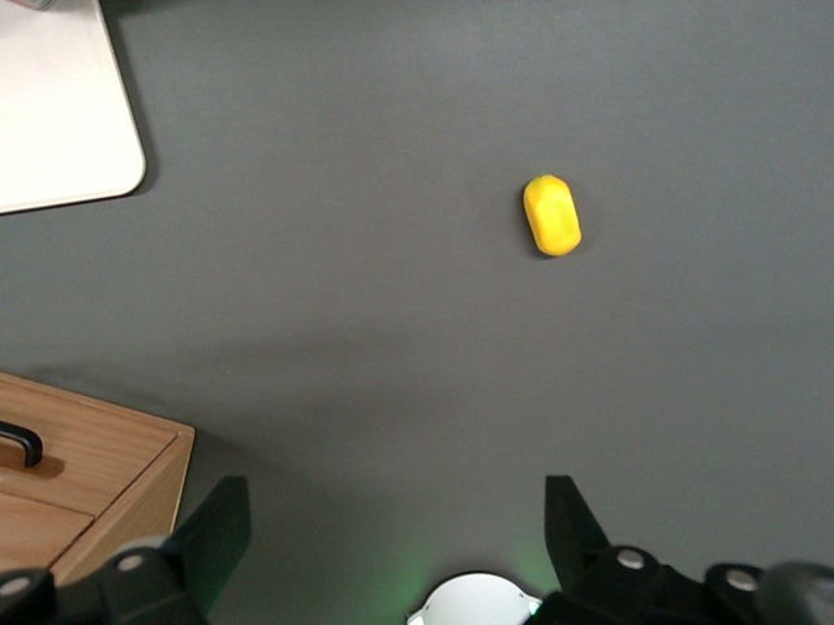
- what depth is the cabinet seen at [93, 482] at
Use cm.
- around 46.7 cm
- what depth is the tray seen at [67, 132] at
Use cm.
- around 49.5 cm
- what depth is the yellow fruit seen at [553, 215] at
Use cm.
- around 48.4 cm
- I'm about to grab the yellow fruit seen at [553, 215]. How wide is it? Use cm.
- around 4.7 cm
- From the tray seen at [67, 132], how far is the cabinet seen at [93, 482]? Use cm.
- around 34.4 cm
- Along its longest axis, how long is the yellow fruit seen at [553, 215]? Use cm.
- around 8.1 cm
